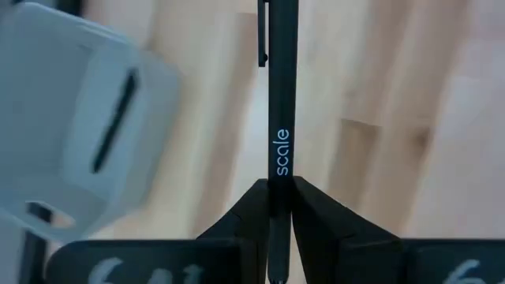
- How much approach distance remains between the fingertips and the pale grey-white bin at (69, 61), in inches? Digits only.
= 8.7
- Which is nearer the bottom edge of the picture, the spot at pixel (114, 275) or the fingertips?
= the spot at pixel (114, 275)
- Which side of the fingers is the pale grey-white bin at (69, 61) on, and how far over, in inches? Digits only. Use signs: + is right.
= -9.2
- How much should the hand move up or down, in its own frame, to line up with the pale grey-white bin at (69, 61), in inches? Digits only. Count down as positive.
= -1.8
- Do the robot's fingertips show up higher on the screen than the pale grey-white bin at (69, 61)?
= no
